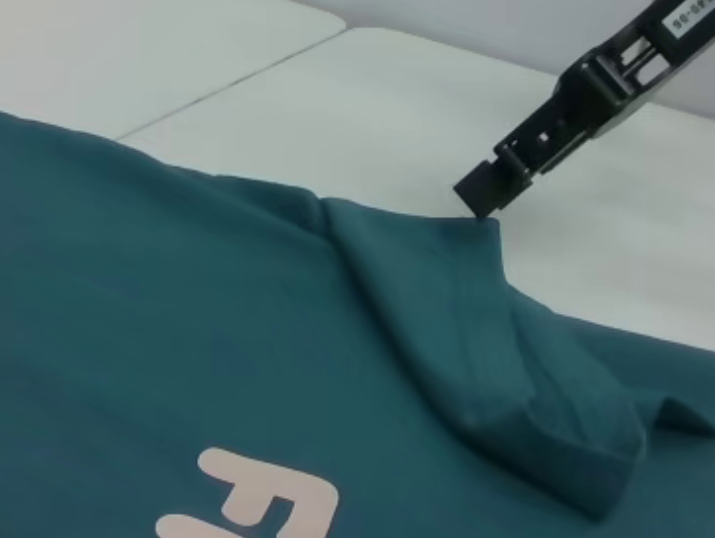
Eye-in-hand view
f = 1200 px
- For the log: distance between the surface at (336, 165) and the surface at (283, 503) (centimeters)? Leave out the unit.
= 28.0
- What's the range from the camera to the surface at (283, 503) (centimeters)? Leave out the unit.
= 37.8
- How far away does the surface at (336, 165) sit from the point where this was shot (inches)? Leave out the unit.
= 24.7
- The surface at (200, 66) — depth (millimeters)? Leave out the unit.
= 721
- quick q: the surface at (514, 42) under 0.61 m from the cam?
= Nope
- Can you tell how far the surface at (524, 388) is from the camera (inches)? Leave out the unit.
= 17.9
